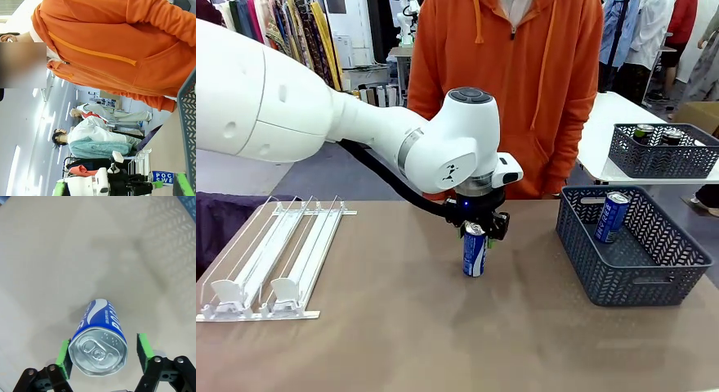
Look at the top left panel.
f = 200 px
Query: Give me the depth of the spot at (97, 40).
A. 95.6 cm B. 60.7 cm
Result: B. 60.7 cm
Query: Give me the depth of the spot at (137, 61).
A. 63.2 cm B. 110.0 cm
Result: A. 63.2 cm
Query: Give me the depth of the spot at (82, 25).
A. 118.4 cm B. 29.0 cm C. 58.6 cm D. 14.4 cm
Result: C. 58.6 cm
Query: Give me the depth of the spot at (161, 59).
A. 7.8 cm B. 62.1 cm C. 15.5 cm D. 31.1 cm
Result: B. 62.1 cm
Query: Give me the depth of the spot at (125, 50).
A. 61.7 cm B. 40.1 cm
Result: A. 61.7 cm
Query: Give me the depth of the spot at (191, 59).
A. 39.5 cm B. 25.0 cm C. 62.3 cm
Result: C. 62.3 cm
